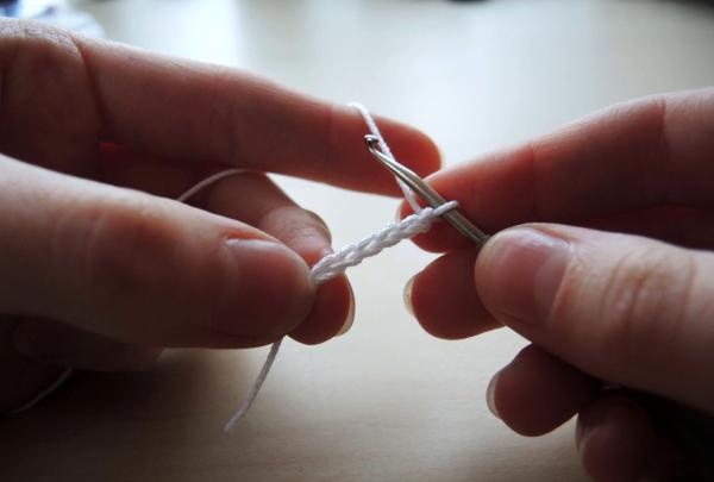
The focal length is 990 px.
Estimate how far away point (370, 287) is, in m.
0.201
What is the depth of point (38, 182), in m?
0.146
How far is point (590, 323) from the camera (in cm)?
14.9
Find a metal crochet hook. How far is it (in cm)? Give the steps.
Pixel: (426, 193)
Edge pixels: (364, 138), (483, 243)
Apparent span = sqrt((483 - 364)^2 + (243 - 138)^2) = 159 px
Actual span: about 2.8 cm
Depth = focal length * actual span / apparent span = 990 * 2.8 / 159 = 17.4 cm
